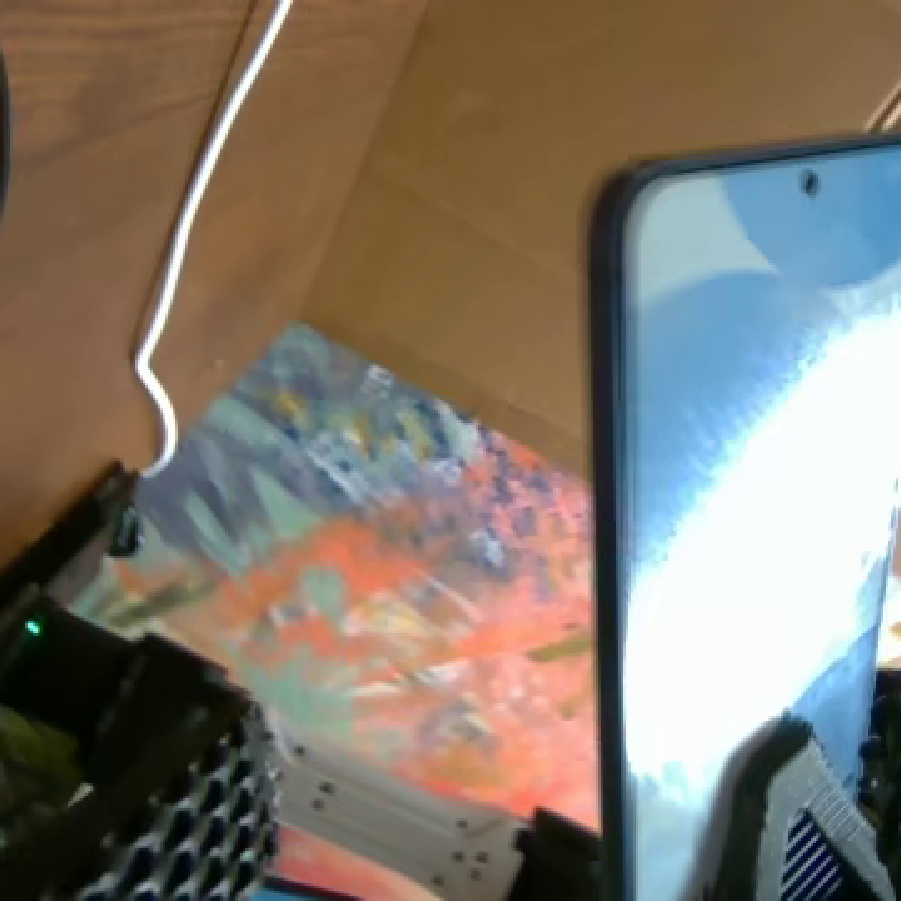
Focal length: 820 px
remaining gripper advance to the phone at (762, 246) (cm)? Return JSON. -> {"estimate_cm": 4.6}
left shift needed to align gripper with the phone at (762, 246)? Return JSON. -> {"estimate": false}
